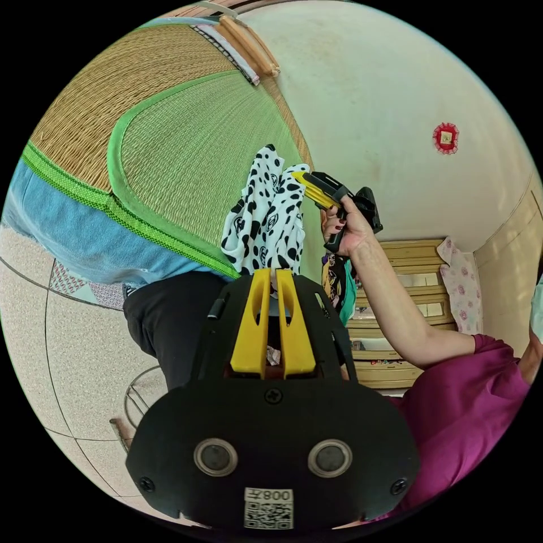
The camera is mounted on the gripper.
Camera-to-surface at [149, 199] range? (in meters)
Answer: 0.131 m.
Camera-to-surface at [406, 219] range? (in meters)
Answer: 1.531 m.
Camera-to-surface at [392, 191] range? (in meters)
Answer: 1.212 m.
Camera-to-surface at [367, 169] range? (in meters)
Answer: 1.071 m.
